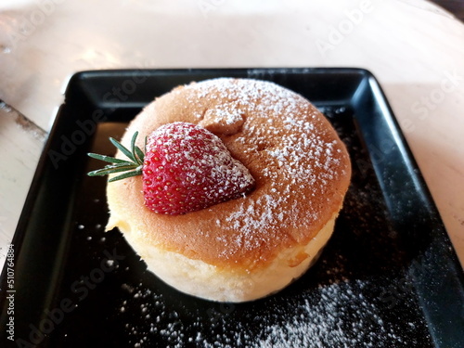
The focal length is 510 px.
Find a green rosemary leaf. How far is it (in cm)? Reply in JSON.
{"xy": [111, 170], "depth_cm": 18.8}
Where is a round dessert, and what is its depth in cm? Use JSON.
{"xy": [253, 217], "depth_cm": 18.9}
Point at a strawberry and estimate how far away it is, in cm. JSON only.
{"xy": [181, 169], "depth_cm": 17.9}
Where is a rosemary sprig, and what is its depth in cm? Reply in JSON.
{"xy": [121, 163], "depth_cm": 19.2}
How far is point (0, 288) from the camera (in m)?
0.193
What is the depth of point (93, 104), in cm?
27.4
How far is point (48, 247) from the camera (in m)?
0.220
